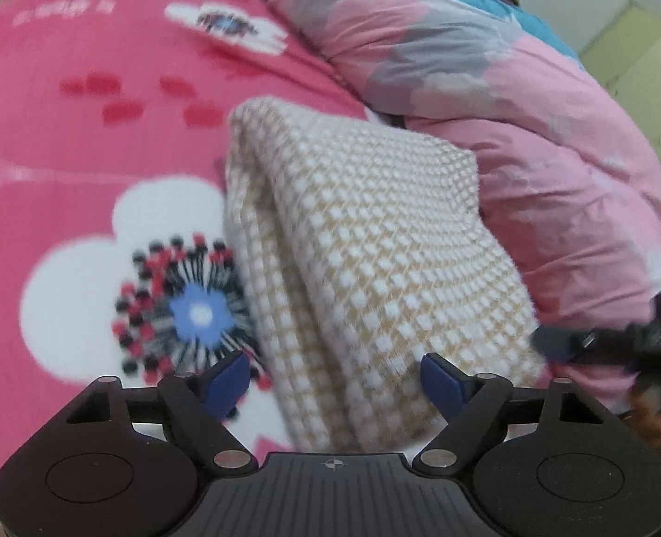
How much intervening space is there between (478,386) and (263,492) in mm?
69

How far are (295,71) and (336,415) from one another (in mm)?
475

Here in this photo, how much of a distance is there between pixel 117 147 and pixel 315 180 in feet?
0.601

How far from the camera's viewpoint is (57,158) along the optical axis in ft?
0.660

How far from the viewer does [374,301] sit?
0.164 m

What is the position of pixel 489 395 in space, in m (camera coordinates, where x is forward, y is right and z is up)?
(0.081, 0.042, -0.033)

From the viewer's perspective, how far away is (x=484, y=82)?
378 millimetres

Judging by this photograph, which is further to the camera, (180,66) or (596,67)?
(596,67)

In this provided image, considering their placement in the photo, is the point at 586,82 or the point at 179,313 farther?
the point at 586,82

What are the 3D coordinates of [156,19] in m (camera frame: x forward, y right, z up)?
(0.388, -0.275, 0.392)

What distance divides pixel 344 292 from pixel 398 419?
0.066 meters

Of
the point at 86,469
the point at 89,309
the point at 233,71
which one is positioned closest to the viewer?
the point at 86,469

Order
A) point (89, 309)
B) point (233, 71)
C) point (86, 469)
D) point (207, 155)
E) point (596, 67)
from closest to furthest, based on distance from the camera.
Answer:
point (86, 469) < point (89, 309) < point (207, 155) < point (233, 71) < point (596, 67)

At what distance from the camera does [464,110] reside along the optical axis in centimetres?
41.0

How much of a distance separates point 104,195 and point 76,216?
30 mm

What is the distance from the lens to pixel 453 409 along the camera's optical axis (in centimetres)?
10.1

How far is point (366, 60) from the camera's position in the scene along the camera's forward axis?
45.8 centimetres

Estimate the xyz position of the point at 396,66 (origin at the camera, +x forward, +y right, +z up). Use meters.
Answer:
(0.427, 0.092, 0.286)

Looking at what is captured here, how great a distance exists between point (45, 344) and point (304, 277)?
0.158m

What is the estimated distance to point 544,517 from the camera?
0.038 meters

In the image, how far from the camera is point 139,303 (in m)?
0.190

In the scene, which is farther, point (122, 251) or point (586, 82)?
point (586, 82)

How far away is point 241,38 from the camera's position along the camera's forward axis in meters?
0.462
